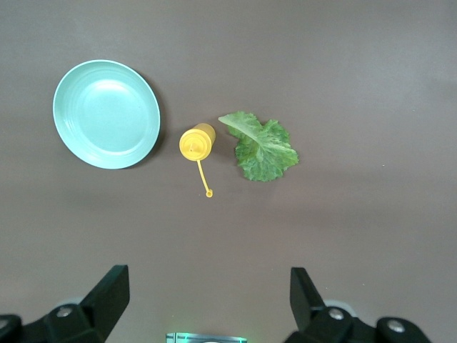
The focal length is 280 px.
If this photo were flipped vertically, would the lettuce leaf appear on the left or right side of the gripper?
Right
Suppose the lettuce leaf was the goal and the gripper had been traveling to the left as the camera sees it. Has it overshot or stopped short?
Overshot
